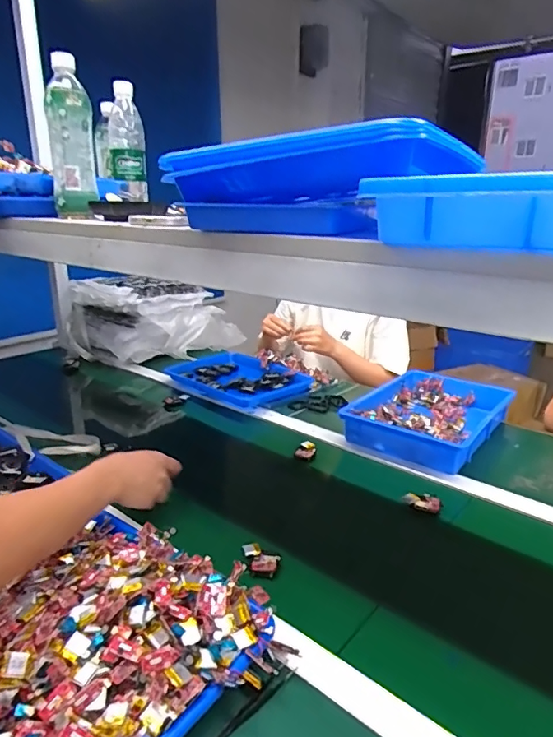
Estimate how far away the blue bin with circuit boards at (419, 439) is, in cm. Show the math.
Opposite edges: (342, 408), (489, 437)
True size ~ 31.4 cm
Apparent size = sqrt((489 - 342)**2 + (437 - 408)**2) = 150 px
Focal length ~ 500 px
Distance = focal length * true size / apparent size = 500 * 31.4 / 150 = 104.7 cm
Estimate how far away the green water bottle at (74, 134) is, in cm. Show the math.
Opposite edges: (60, 50), (79, 219)
True size ~ 24.7 cm
Apparent size = sqrt((79 - 60)**2 + (219 - 50)**2) = 170 px
Distance = focal length * true size / apparent size = 500 * 24.7 / 170 = 72.6 cm
